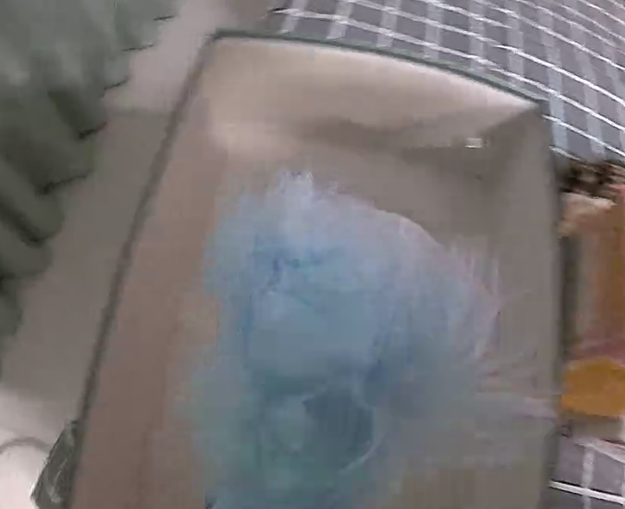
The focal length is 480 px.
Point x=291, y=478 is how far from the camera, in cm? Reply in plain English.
Maybe 6.7 cm.

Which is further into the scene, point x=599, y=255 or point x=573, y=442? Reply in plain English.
Point x=573, y=442.

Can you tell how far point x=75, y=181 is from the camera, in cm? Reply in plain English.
Somewhere near 94.9 cm.

